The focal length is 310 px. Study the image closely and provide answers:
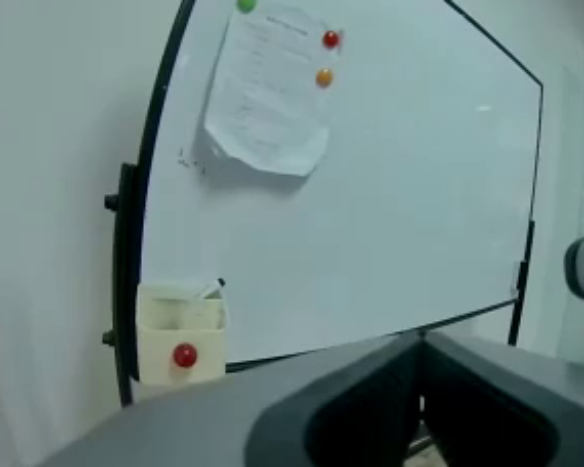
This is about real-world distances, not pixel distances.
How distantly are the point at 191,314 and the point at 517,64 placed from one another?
1093 mm

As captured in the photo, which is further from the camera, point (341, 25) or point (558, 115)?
point (558, 115)

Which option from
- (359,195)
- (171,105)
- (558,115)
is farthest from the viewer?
(558,115)

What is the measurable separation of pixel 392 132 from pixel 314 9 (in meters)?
0.276

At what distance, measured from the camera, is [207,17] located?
41.0cm

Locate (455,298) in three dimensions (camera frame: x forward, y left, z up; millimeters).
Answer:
(744, -418, -187)

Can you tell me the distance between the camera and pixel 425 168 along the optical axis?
0.621 meters

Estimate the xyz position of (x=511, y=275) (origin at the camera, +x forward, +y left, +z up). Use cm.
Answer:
(86.9, -71.4, -17.2)

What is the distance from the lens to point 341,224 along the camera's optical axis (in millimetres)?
564

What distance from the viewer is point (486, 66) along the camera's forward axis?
0.651 meters

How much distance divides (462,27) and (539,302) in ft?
5.015

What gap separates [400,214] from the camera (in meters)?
0.617

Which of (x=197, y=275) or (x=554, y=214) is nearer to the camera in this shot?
(x=197, y=275)

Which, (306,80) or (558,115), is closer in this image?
(306,80)

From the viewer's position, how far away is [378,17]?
1.658 ft

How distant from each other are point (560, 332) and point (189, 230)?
2.203 metres

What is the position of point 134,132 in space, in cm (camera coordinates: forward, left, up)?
(81.1, 42.5, 24.5)

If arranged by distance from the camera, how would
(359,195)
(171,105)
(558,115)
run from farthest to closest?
(558,115), (359,195), (171,105)

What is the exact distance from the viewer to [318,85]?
49.4cm

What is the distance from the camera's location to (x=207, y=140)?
0.455 meters

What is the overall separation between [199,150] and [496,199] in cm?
78.1

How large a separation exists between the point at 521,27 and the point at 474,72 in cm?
94.6

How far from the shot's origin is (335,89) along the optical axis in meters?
0.508
